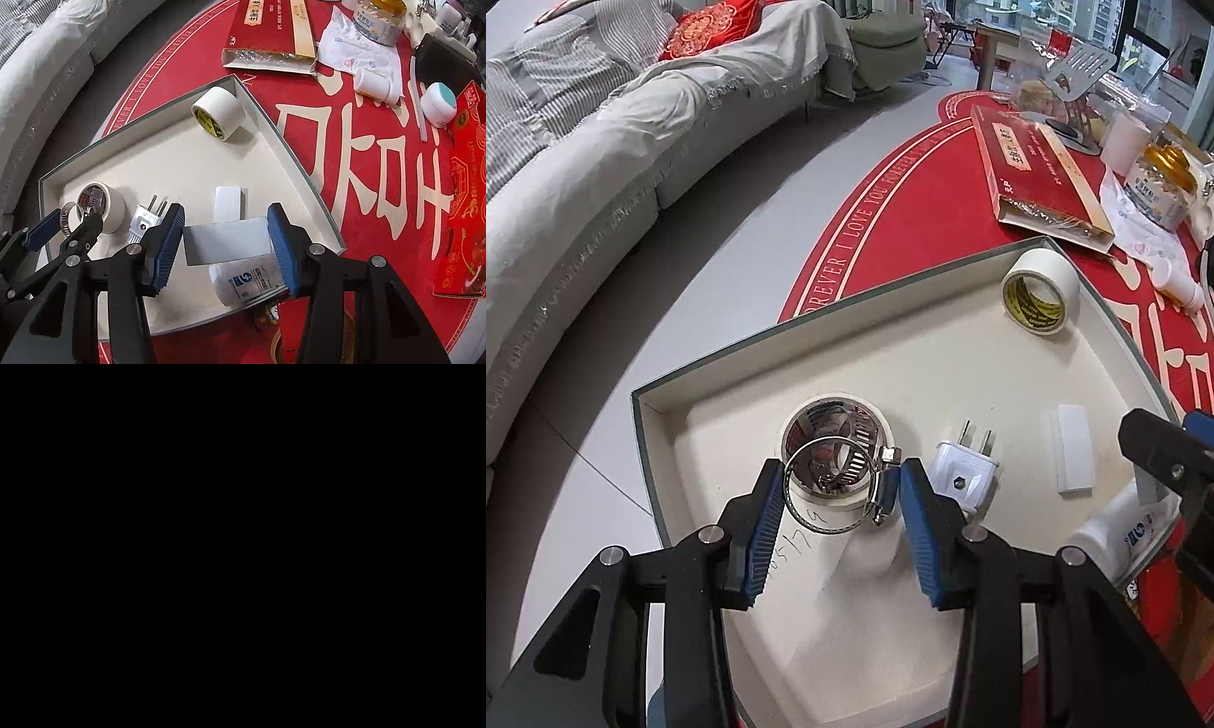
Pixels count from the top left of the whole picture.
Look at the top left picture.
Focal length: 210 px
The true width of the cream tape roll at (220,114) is 4.6 cm.
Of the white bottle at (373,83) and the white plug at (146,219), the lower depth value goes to the white plug.
